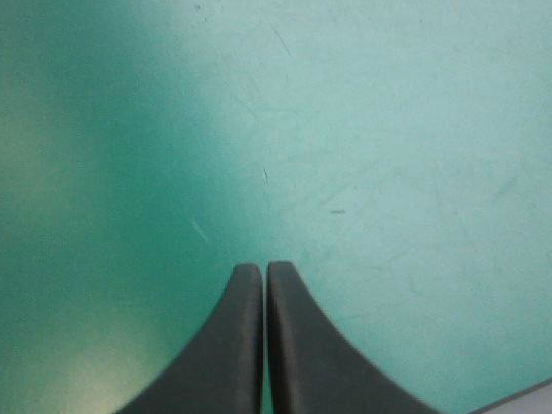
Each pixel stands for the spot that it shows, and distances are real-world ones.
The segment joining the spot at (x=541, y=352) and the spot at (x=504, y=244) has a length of 6.1 cm.
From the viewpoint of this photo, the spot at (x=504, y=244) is 30.4 cm away.
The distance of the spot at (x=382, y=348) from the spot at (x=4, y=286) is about 23.3 cm.
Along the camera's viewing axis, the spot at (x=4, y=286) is 31.5 cm out.
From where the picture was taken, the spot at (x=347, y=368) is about 7.6 cm away.
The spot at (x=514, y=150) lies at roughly 31.5 cm from the camera.
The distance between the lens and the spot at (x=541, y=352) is 29.1 cm.
